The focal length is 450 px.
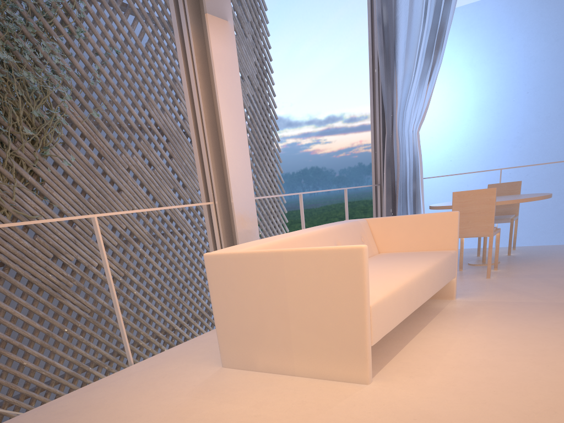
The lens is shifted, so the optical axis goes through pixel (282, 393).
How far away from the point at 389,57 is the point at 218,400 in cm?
277

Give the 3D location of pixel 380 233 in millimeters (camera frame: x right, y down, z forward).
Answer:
(425, -694, 1961)

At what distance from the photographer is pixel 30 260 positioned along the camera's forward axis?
2.68 metres

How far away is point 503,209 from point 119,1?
3.01 m

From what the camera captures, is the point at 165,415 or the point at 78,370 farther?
the point at 78,370

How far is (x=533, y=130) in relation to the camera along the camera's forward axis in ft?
24.8

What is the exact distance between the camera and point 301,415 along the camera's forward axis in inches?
41.8

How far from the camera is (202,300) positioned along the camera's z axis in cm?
422

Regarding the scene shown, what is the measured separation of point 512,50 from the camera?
7300 millimetres

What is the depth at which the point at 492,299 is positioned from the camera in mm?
1849

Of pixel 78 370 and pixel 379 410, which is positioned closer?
pixel 379 410

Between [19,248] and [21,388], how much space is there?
0.81 metres

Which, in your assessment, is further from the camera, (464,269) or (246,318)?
(464,269)

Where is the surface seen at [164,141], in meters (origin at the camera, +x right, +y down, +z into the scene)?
(-0.94, -2.01, 3.60)

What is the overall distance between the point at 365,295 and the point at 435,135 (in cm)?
891

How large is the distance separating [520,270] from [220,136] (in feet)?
5.26

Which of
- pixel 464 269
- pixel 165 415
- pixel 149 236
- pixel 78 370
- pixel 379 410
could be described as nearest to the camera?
pixel 379 410

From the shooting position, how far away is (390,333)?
1.57m

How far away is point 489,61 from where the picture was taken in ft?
24.6

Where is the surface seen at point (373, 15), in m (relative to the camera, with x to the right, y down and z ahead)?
(0.58, -2.39, 2.87)

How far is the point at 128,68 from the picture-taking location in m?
3.24

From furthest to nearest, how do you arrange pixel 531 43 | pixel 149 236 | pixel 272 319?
pixel 531 43
pixel 149 236
pixel 272 319

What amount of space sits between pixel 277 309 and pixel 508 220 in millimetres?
2150
